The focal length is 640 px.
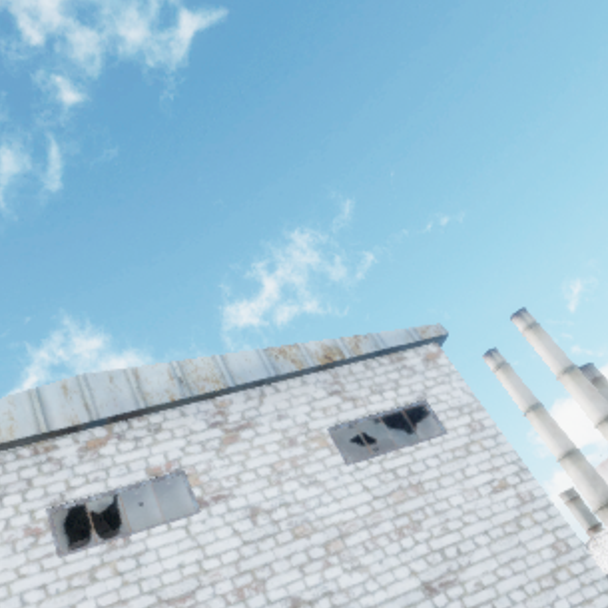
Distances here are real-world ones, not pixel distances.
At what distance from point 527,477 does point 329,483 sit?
490 cm

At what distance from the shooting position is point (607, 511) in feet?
216

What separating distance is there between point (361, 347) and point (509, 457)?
4412mm

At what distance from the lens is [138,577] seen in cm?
1137

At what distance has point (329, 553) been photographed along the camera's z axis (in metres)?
12.7

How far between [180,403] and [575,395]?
61.7 m

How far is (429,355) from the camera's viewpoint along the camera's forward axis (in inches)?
679

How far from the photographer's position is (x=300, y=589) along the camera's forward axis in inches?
472

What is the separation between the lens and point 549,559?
45.4 ft

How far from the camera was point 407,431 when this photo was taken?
19.0m

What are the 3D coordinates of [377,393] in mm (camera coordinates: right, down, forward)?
(1773, 2379, 15910)

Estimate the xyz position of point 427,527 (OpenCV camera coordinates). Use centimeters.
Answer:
(263, 495, 1364)

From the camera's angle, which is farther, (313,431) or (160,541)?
(313,431)

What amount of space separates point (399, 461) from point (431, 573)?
2.61 metres

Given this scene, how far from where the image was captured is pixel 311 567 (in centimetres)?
1236

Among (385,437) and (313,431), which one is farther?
(385,437)

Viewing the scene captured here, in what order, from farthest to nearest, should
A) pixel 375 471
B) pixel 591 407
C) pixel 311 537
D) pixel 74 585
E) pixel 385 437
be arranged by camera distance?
pixel 591 407, pixel 385 437, pixel 375 471, pixel 311 537, pixel 74 585

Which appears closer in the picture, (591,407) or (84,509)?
(84,509)

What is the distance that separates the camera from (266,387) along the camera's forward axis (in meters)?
15.2

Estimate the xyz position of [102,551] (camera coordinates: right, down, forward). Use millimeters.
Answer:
(-3883, 4825, 11527)

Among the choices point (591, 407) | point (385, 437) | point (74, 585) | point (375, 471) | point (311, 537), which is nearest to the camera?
point (74, 585)

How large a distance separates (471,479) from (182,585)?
23.3 ft

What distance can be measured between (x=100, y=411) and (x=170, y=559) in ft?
11.6
